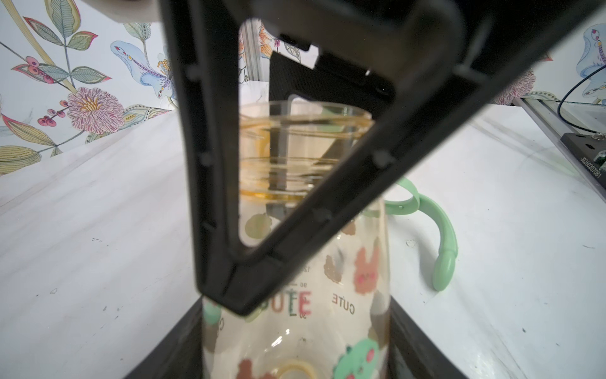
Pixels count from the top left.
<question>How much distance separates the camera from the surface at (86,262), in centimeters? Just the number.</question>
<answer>18.4</answer>
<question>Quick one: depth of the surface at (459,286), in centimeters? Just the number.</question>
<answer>15.7</answer>
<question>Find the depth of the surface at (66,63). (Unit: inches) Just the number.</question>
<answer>14.5</answer>
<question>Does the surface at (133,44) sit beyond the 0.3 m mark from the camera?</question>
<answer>Yes</answer>
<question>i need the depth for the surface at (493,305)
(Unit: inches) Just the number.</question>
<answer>5.8</answer>
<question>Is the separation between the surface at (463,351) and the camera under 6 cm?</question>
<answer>No</answer>
